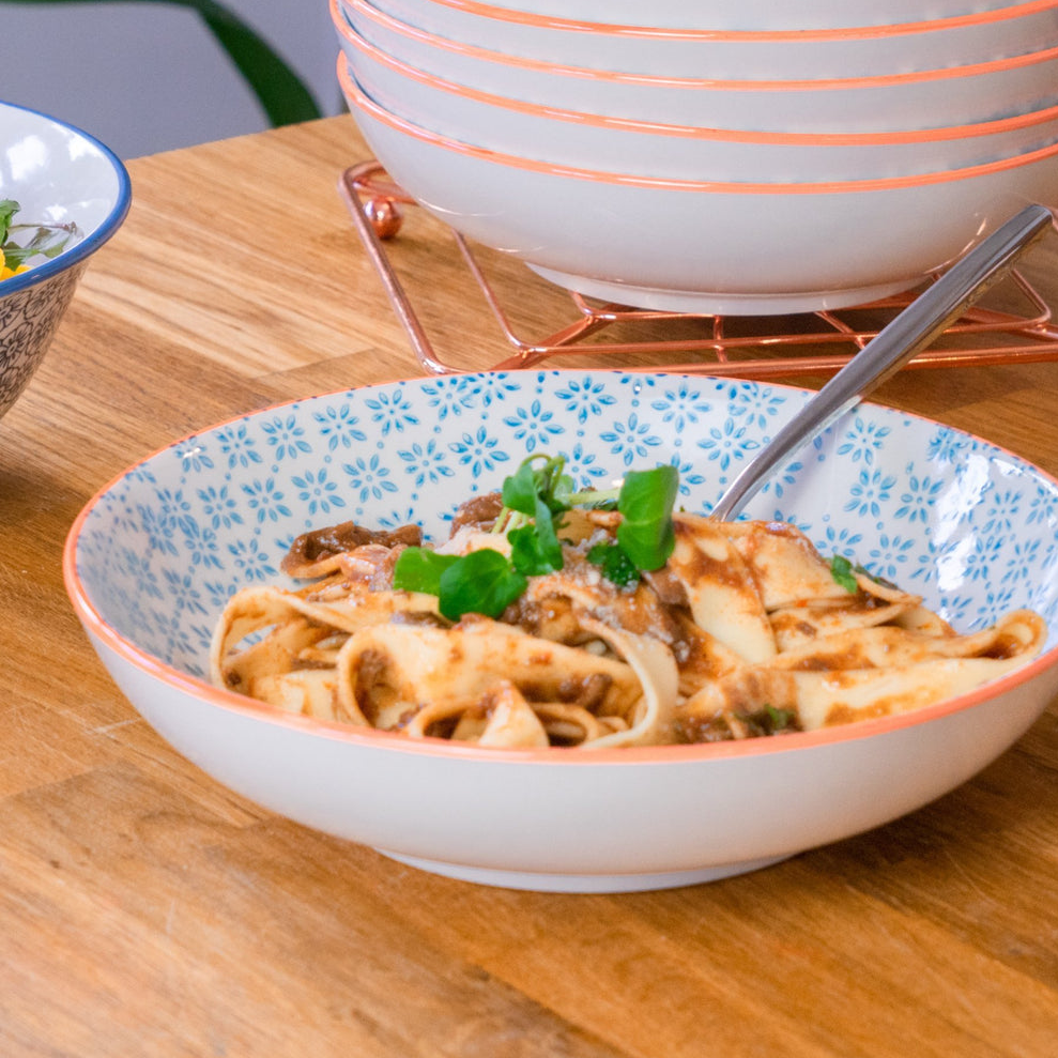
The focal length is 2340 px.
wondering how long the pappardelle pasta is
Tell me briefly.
around 6.6 inches

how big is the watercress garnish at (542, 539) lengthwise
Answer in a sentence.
That's around 2.4 inches.

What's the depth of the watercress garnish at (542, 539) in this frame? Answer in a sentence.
I'd say 18.6 inches.

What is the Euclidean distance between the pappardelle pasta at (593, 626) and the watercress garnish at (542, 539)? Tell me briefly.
Somewhere around 0.8 inches.

